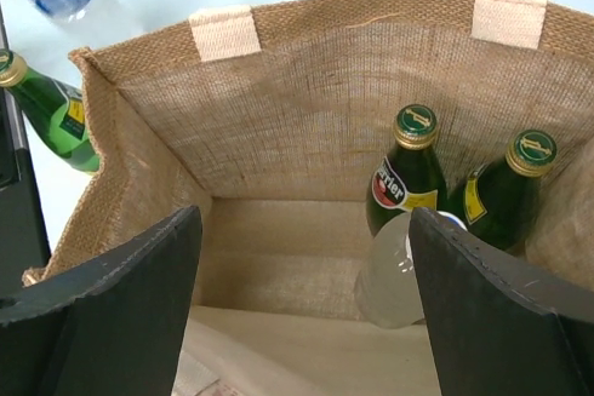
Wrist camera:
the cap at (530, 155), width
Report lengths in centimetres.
3.0 centimetres

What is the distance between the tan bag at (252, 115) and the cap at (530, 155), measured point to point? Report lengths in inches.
7.7 inches

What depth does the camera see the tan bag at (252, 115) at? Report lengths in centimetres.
36.1 centimetres

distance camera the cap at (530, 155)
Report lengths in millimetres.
289 millimetres

